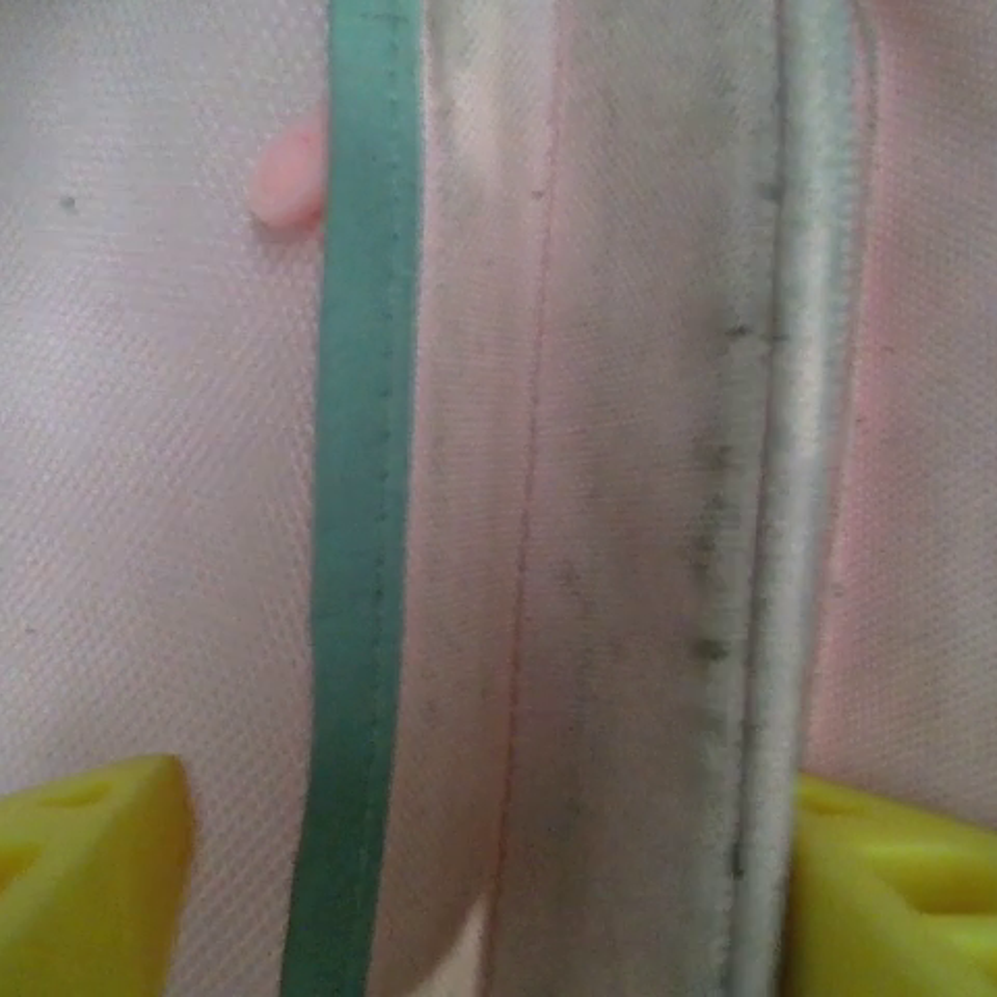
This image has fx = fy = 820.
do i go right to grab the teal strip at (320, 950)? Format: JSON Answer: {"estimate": false}
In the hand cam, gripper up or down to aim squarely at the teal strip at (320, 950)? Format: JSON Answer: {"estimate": "down"}
